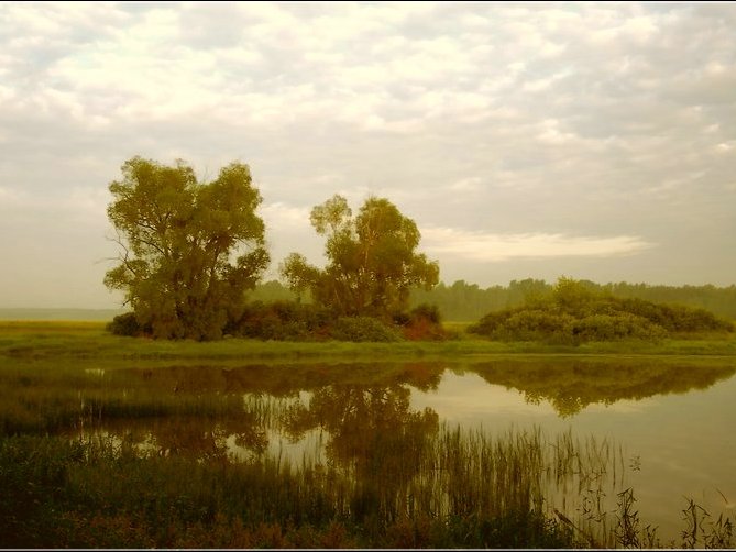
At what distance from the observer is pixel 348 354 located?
3990 centimetres

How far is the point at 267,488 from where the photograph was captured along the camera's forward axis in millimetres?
9581

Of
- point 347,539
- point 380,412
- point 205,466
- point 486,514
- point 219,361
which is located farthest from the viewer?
point 219,361

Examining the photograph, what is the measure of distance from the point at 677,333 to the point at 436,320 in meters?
19.7

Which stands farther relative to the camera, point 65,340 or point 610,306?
point 610,306

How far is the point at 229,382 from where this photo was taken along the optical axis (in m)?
25.7

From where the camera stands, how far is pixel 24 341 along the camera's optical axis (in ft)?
106

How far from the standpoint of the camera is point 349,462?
1242 cm

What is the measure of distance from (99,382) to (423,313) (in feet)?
108

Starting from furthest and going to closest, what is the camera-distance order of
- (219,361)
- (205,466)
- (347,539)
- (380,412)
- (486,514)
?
(219,361), (380,412), (205,466), (486,514), (347,539)

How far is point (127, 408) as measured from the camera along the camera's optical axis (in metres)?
17.4

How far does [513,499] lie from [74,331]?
1495 inches

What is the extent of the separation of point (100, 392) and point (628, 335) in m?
39.6

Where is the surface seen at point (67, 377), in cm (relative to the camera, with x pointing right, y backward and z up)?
(-996, -1977, -338)

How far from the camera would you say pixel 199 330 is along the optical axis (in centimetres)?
4063

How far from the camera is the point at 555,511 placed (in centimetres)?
942

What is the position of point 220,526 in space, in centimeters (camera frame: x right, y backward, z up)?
(-196, -789, -333)

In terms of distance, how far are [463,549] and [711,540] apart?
4316 mm

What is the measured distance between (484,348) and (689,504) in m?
34.0

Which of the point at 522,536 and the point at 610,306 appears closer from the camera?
the point at 522,536

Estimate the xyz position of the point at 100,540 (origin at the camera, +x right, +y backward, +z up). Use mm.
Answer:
(-3406, -7586, -3374)

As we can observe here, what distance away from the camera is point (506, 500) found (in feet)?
31.0

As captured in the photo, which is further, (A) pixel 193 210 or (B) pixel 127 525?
(A) pixel 193 210
